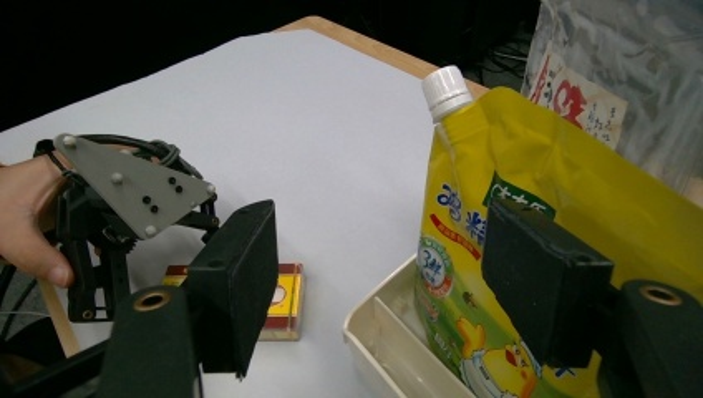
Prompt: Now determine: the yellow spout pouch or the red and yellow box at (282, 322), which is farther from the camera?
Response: red and yellow box

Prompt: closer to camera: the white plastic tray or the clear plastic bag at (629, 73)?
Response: clear plastic bag

